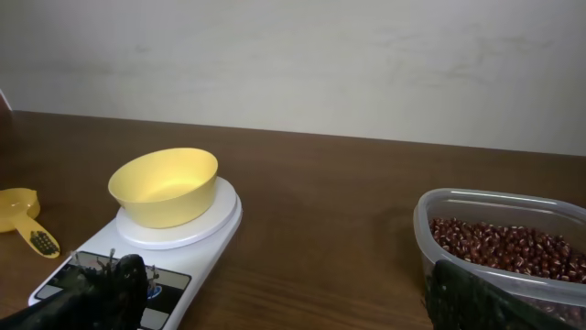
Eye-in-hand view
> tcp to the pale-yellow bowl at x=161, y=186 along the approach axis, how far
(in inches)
Roughly 10.6 inches
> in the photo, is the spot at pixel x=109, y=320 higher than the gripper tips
No
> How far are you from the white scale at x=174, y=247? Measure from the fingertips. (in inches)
Roughly 10.1 inches
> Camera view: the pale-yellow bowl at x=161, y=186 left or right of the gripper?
Left
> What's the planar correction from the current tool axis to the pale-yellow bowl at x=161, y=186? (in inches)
Left by 6.7 inches and down by 4.6 inches
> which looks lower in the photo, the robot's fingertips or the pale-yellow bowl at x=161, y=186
The robot's fingertips
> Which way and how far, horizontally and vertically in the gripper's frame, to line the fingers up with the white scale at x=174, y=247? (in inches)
Left by 4.9 inches and down by 5.5 inches
